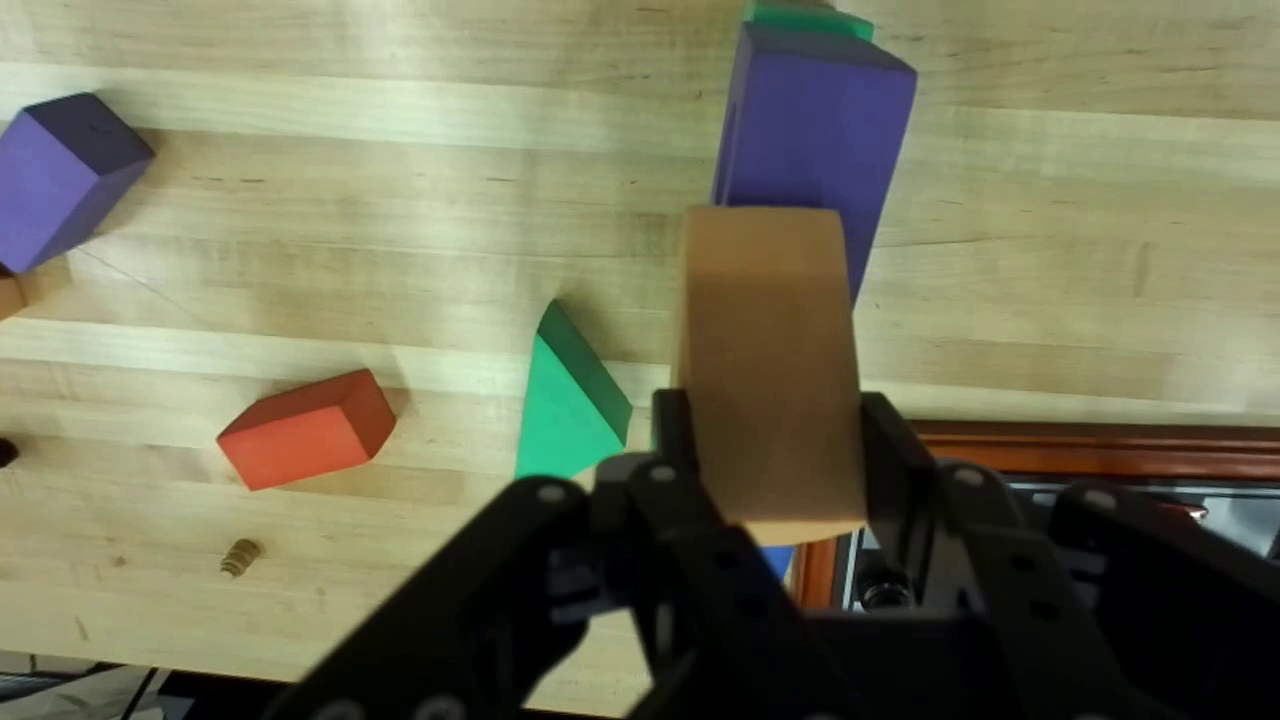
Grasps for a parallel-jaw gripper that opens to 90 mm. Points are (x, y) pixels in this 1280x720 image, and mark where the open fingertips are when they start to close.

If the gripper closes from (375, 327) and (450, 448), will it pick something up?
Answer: No

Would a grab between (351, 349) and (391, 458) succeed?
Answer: Yes

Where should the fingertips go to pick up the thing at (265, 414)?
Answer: [[238, 404], [401, 431]]

